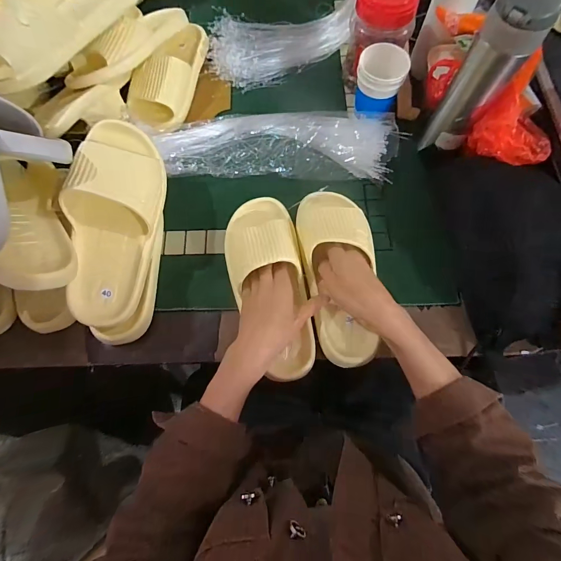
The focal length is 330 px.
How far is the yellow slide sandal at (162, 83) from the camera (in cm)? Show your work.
Endpoints: (189, 23), (156, 131)
True size ≈ 18.9 cm
Apparent size = √((189 - 156)² + (131 - 23)²) = 113 px
Distance = focal length · true size / apparent size = 330 · 18.9 / 113 = 55.2 cm
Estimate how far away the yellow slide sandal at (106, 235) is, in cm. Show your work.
Endpoints: (132, 125), (79, 322)
True size ≈ 25.7 cm
Apparent size = √((132 - 79)² + (322 - 125)²) = 204 px
Distance = focal length · true size / apparent size = 330 · 25.7 / 204 = 41.6 cm
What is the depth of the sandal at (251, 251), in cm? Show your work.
Endpoints: (253, 198), (286, 381)
True size ≈ 24.5 cm
Apparent size = √((286 - 253)² + (381 - 198)²) = 186 px
Distance = focal length · true size / apparent size = 330 · 24.5 / 186 = 43.5 cm
